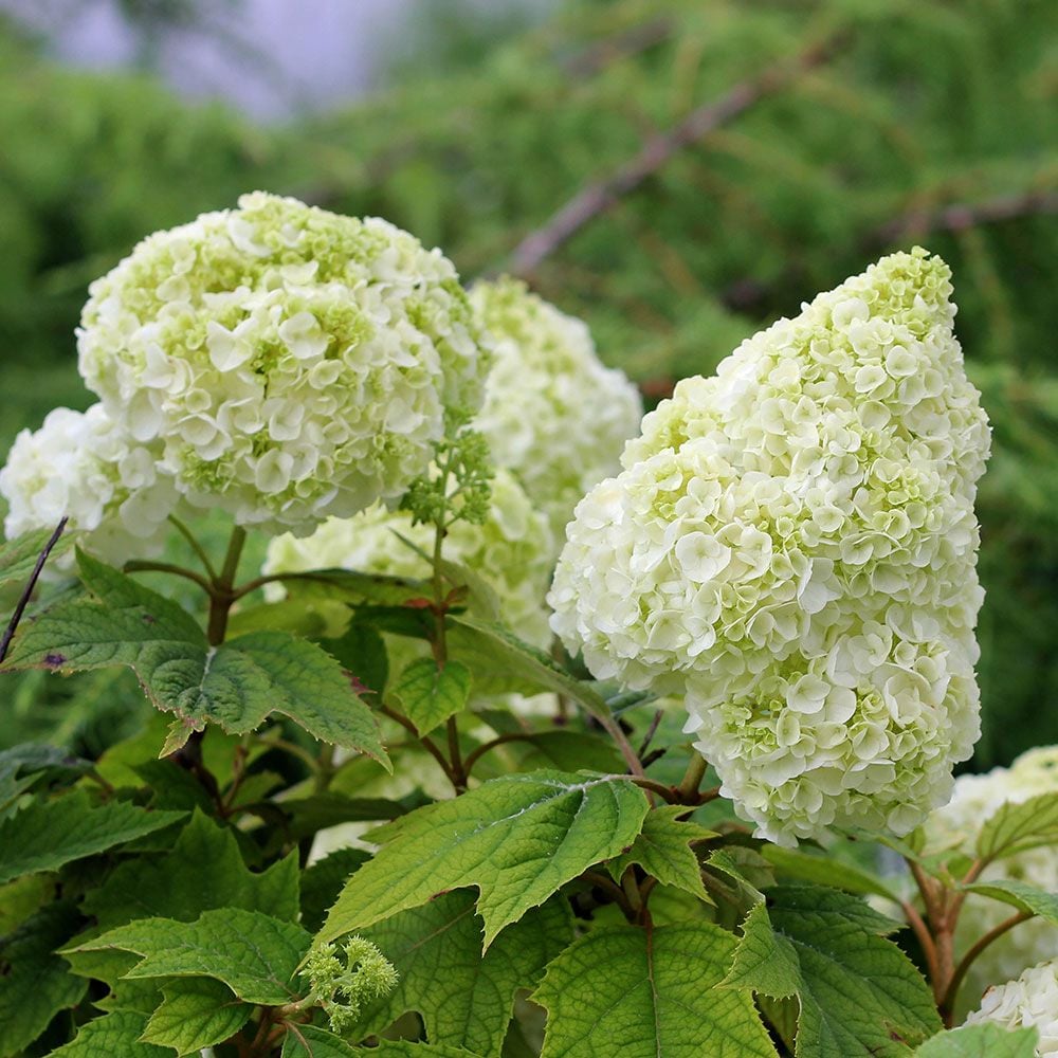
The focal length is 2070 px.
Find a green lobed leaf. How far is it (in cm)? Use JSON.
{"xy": [495, 847], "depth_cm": 82.1}
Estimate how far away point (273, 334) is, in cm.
90.9
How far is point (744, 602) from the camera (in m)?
0.810
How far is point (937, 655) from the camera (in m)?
0.832
